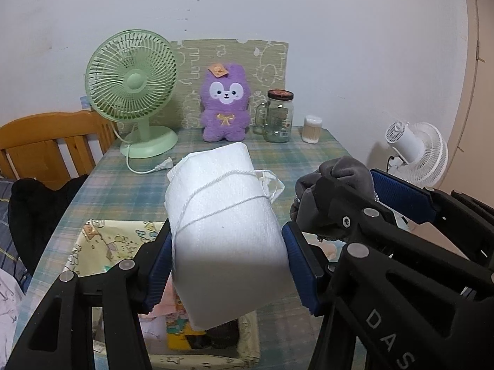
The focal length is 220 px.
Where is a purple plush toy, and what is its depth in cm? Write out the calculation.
Location: (224, 95)
Endpoints: (202, 102), (248, 102)
Apparent size = 248 − 202 = 46 px
Physical size ≈ 12.7 cm
Depth = focal length × physical size / apparent size = 220 × 12.7 / 46 = 60.7 cm
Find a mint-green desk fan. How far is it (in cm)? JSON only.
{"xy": [130, 76], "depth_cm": 38.4}
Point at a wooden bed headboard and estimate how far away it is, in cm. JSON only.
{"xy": [48, 126], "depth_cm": 59.5}
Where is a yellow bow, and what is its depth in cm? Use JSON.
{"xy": [222, 118], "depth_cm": 56.9}
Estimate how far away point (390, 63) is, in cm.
57.9
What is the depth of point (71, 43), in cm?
47.4
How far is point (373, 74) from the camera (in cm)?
60.8
